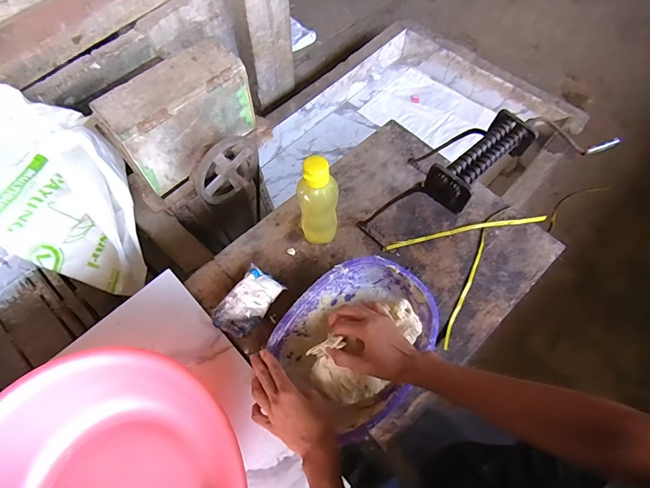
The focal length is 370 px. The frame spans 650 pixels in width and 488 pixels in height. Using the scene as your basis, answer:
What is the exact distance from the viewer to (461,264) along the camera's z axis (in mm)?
737

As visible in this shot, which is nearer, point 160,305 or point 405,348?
point 405,348

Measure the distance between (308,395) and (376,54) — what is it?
2.001 m

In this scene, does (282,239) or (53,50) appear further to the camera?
(53,50)

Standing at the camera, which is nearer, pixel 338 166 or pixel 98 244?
pixel 338 166

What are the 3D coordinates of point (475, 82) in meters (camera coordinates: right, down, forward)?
(0.809, -0.870, 2.015)

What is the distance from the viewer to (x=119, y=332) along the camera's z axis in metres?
0.659

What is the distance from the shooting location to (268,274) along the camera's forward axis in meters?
0.699

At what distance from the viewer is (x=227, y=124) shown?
3.364 ft

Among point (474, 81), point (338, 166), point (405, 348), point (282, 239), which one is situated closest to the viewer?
point (405, 348)

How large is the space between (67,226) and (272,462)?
859 millimetres

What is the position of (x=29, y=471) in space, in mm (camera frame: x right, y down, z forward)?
(-428, 330, 543)

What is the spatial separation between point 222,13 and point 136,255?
4.146ft

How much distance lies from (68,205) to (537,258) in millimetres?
1188

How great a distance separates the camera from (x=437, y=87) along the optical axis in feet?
7.097

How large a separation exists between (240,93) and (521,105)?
1568 millimetres

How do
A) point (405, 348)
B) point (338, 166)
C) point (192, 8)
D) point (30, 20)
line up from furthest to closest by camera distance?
point (192, 8) → point (30, 20) → point (338, 166) → point (405, 348)

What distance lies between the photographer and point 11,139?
112.2 centimetres

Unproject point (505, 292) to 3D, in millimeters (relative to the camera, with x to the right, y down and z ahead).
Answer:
(343, 93, 712)

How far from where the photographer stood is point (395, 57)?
7.081 ft

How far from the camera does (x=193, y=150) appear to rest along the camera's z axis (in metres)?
1.001

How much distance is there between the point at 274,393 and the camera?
535mm

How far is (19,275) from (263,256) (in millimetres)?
898
